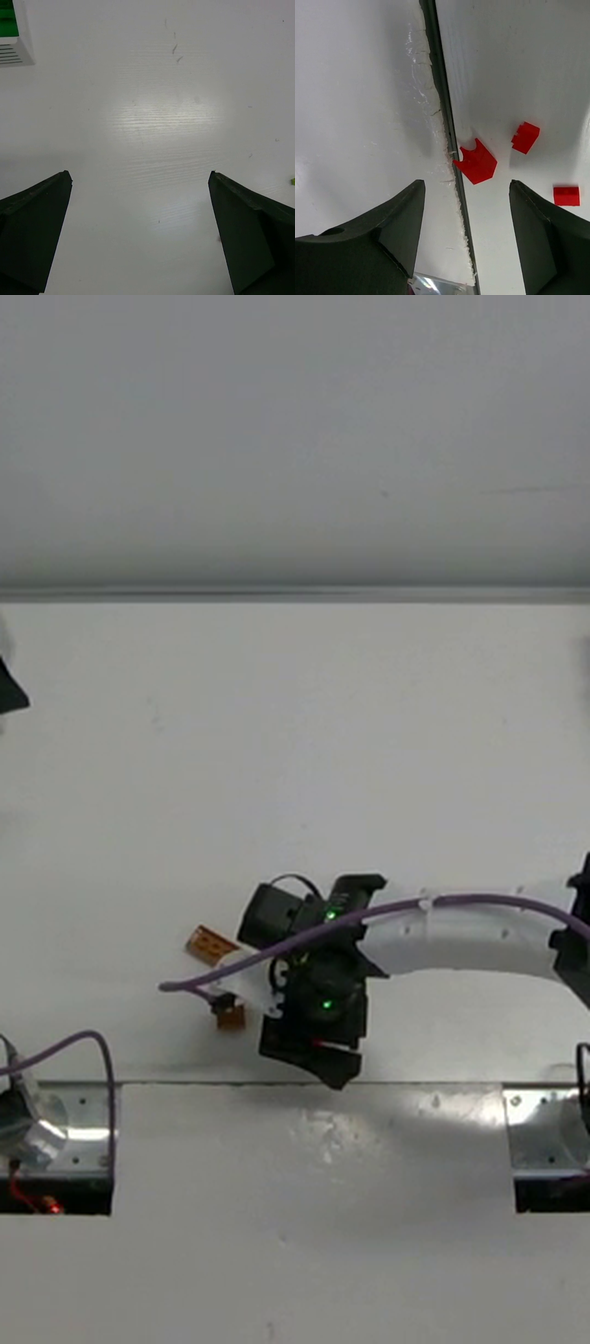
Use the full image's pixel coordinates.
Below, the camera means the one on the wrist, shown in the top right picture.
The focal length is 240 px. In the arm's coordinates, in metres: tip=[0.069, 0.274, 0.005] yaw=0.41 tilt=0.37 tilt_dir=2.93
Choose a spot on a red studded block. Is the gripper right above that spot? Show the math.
Red studded block: pixel (526, 137)
Going straight down, the gripper lands at: (471, 174)
Gap right in the picture ≈ 0.031 m
Gap up in the picture ≈ 0.030 m
Picture right, in the arm's axes = (cos(yaw), sin(yaw)) = (cos(0.41), sin(0.41)) = (0.917, 0.399)
Picture up, in the arm's axes = (-sin(yaw), cos(yaw)) = (-0.399, 0.917)
Move = gap right * picture right + gap up * picture up = 0.031 * (0.917, 0.399) + 0.030 * (-0.399, 0.917) = (0.016, 0.040) m
Goal = tip + move = (0.069, 0.274) + (0.016, 0.040) = (0.085, 0.314) m
Length of the move = sqrt(0.016^2 + 0.040^2) = 0.043 m
Lined up (within 0.02 m)? 0.043 >= 0.02, so no
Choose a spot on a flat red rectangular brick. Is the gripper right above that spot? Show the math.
Flat red rectangular brick: pixel (566, 195)
Going straight down, the gripper lands at: (471, 174)
Gap right in the picture ≈ 0.061 m
Gap up in the picture ≈ -0.010 m
Picture right, in the arm's axes = (cos(yaw), sin(yaw)) = (cos(0.41), sin(0.41)) = (0.917, 0.399)
Picture up, in the arm's axes = (-sin(yaw), cos(yaw)) = (-0.399, 0.917)
Move = gap right * picture right + gap up * picture up = 0.061 * (0.917, 0.399) + (-0.010) * (-0.399, 0.917) = (0.060, 0.015) m
Goal = tip + move = (0.069, 0.274) + (0.060, 0.015) = (0.129, 0.289) m
Length of the move = sqrt(0.060^2 + 0.015^2) = 0.062 m
Lined up (within 0.02 m)? 0.062 >= 0.02, so no
